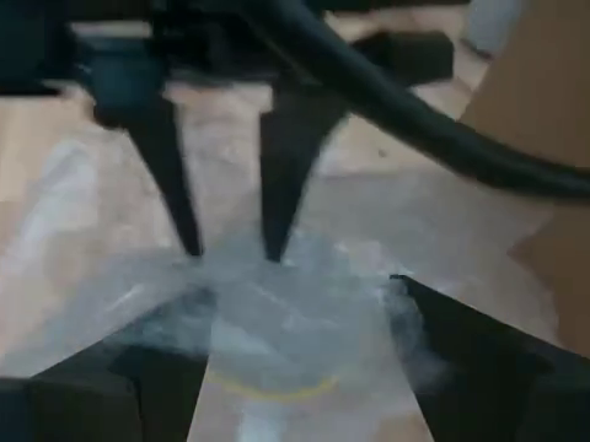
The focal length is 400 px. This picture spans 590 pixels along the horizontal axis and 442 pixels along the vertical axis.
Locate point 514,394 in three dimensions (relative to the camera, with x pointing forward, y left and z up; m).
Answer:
(0.063, -0.033, -0.027)

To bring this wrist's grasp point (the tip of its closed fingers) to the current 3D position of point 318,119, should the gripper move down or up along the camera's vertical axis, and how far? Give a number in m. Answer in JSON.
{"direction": "up", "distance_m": 0.060}

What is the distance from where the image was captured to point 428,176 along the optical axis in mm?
376

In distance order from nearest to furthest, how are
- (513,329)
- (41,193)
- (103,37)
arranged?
(513,329) → (103,37) → (41,193)

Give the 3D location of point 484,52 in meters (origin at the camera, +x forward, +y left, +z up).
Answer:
(0.522, -0.238, 0.213)

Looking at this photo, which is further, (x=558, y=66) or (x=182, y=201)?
(x=558, y=66)

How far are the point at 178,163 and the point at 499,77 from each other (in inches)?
10.36

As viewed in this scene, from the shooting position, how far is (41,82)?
12.8 cm

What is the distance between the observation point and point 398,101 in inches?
2.61

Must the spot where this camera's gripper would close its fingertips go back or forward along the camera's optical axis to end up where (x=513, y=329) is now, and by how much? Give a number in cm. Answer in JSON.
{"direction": "back", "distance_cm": 3.3}

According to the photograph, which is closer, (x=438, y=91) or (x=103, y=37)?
(x=103, y=37)

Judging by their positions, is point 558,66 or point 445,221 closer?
point 558,66

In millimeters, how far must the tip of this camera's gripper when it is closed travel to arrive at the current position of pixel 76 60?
112

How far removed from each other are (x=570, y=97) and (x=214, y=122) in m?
0.277

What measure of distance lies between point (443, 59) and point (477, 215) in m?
0.201

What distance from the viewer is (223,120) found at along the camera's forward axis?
0.384 m

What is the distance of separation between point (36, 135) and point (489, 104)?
394 mm

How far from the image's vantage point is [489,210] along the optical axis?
34.0 cm

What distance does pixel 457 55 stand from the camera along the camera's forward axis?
0.516 metres

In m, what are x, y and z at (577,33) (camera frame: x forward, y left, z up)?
(0.250, -0.167, 0.111)

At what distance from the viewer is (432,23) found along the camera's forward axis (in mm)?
555

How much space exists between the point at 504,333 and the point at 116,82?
0.142m

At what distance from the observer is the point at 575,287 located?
0.275m

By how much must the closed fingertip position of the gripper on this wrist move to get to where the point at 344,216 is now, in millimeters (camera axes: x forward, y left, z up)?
(230, -40, 23)

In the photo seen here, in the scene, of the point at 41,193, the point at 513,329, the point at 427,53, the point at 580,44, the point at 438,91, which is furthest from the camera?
the point at 438,91

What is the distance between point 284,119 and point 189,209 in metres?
0.055

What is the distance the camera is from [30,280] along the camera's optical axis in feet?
0.890
